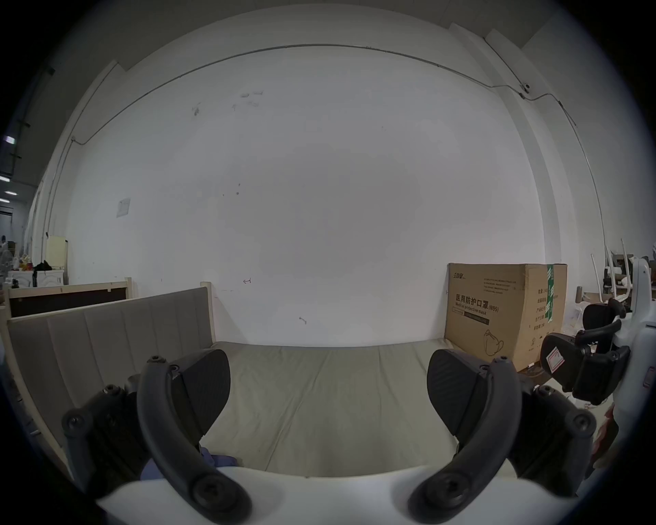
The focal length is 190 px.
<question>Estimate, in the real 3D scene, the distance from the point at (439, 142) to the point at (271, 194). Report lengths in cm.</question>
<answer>Estimated: 124.6 cm.</answer>
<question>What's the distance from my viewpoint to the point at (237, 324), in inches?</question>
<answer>42.4 in or so.</answer>
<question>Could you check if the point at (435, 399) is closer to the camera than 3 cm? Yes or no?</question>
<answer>no</answer>
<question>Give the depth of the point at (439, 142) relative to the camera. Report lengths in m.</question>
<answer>The camera is 1.094 m from the point at (439, 142).</answer>
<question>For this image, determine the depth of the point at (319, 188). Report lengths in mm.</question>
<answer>I'd estimate 1093 mm.</answer>
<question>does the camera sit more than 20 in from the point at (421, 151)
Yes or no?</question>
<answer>yes</answer>
